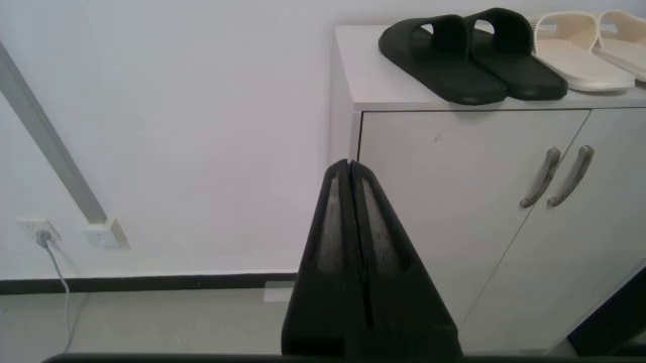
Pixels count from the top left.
Who is nearer to the camera, the spot at (x=158, y=32) or the cabinet at (x=455, y=182)? Answer: the cabinet at (x=455, y=182)
Which one is closer up, the black slippers at (x=469, y=55) or the spot at (x=235, y=230)? Answer: the black slippers at (x=469, y=55)
More than 130 cm between the camera and the spot at (x=190, y=341)? Reply YES or NO. Answer: NO
